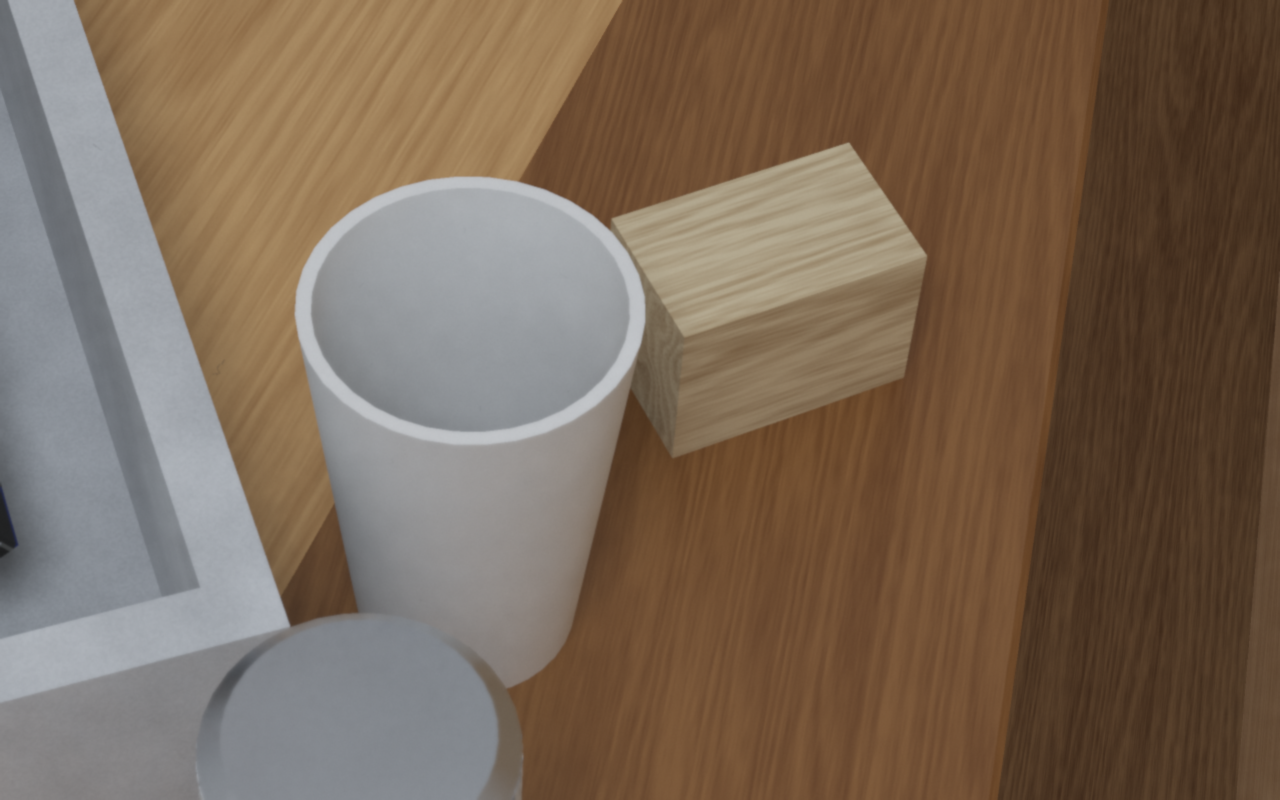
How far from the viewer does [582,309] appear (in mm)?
620

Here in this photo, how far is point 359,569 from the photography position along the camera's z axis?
633 millimetres

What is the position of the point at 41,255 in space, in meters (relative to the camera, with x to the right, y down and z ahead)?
(-0.142, -0.034, 0.723)

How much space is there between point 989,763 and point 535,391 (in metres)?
0.126

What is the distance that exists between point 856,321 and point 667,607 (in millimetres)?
79

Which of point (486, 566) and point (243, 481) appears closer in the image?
point (486, 566)

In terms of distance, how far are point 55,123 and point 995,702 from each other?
0.239m

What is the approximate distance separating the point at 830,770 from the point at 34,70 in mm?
229

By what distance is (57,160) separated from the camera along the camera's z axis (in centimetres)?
65.2

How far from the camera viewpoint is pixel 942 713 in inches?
25.97

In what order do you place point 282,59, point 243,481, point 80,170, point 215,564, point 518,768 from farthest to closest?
point 282,59 > point 243,481 > point 80,170 > point 215,564 > point 518,768

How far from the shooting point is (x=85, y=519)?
0.676 meters

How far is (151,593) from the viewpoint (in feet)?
2.180

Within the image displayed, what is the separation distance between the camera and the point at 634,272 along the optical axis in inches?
23.55

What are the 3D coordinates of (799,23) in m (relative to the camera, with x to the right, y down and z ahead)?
(0.041, -0.098, 0.789)

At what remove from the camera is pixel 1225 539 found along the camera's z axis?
181.6 cm

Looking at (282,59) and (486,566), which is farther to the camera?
(282,59)

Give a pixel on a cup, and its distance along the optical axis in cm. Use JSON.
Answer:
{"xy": [470, 354], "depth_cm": 64.4}
